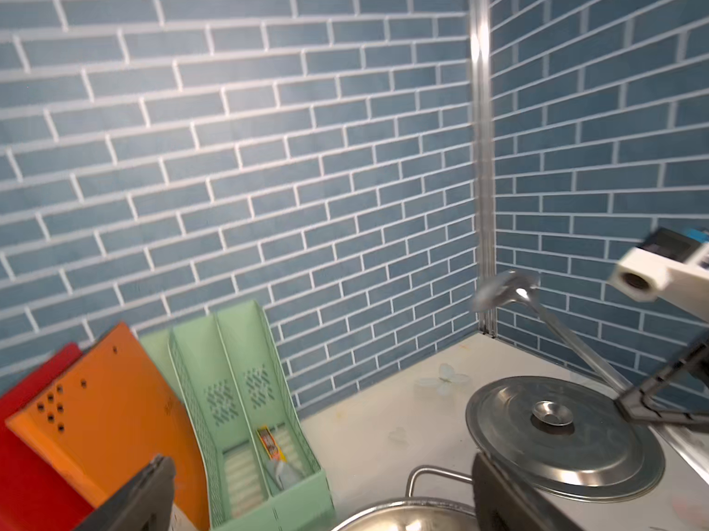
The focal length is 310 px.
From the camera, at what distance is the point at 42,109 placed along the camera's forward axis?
38.7 centimetres

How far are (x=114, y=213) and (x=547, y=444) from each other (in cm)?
76.2

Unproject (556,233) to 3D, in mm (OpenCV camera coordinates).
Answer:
(420, -60, 706)

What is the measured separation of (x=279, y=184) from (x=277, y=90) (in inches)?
5.94

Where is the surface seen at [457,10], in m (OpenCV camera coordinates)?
(0.213, -0.507, 0.721)

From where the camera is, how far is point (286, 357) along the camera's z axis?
2.123 ft

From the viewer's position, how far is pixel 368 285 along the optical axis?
2.370 ft

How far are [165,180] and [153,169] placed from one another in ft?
0.072

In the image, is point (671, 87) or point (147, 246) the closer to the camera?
point (147, 246)

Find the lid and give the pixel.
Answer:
[518,462]

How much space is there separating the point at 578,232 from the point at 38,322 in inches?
38.20

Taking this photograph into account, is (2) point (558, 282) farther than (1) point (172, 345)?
Yes

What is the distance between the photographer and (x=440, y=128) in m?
0.753

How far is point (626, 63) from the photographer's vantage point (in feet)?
1.833

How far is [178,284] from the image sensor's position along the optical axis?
0.516 meters

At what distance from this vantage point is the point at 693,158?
20.68 inches

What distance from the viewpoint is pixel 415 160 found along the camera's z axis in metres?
0.733

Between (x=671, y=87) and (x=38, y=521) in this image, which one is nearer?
(x=38, y=521)
